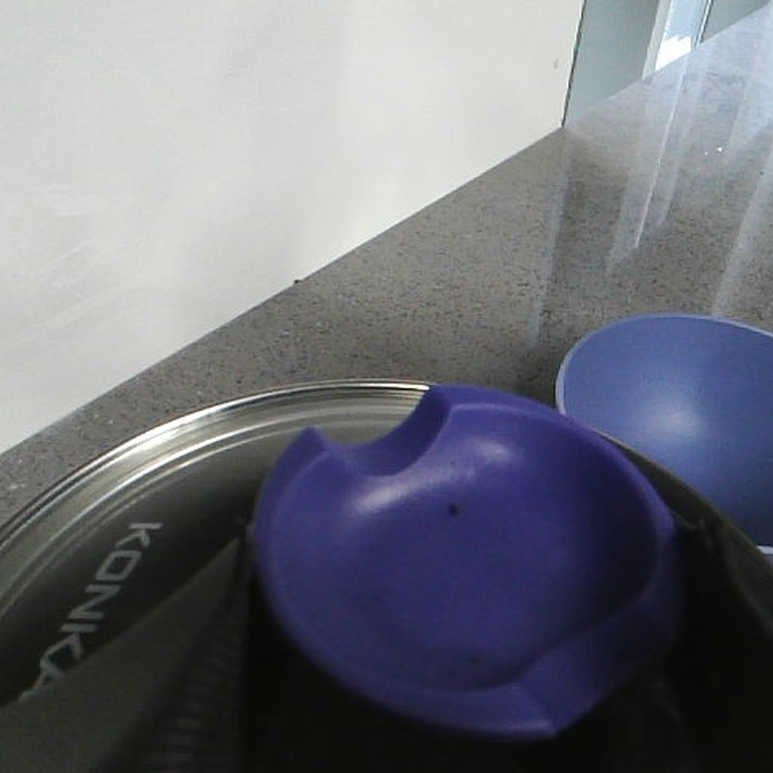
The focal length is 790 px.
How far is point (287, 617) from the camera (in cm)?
9.7
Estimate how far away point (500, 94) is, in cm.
62.5
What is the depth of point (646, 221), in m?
0.618
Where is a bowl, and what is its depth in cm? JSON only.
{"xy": [471, 564], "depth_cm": 11.7}
